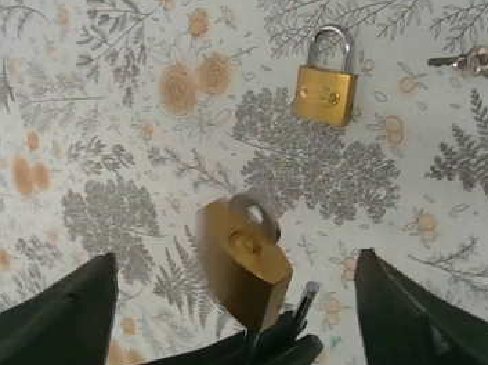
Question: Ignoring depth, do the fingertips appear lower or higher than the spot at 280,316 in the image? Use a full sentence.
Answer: The fingertips are higher in the image.

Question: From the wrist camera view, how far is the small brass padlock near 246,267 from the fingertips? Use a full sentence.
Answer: The gap from the gripper tips to the small brass padlock near 246,267 is around 1 centimetre.

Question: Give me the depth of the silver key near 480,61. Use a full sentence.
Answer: Looking through the camera, the silver key near 480,61 is about 28 centimetres away.

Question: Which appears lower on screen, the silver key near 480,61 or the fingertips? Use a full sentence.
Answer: The fingertips are lower in the shot.

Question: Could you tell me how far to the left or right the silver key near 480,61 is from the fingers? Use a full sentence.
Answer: Compared with the fingertips, the silver key near 480,61 sits off to the side by 12 centimetres right.

